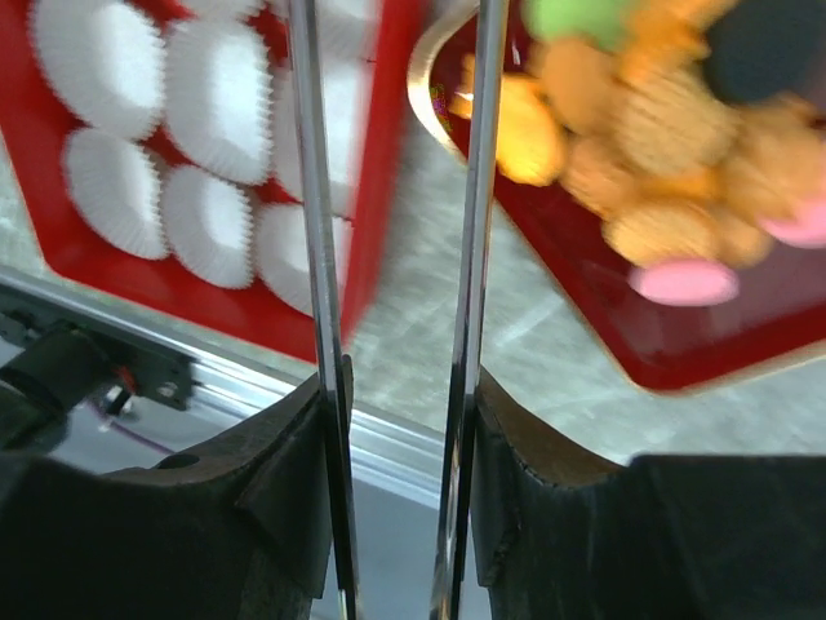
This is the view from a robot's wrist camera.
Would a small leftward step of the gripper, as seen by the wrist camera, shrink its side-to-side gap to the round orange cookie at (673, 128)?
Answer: no
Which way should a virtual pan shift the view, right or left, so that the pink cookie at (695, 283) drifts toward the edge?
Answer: left
